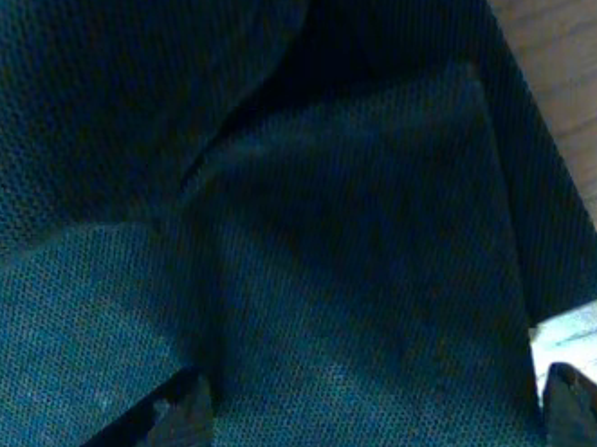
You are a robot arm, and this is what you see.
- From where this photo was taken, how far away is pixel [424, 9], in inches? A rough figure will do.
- 3 inches
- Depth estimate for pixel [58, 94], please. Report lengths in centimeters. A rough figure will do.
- 8 centimeters
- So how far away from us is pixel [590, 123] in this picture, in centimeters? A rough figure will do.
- 9 centimeters
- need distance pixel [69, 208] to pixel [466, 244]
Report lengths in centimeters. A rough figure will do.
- 6 centimeters
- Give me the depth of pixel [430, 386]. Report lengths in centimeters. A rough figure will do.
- 10 centimeters
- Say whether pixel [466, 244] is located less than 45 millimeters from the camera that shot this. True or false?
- False
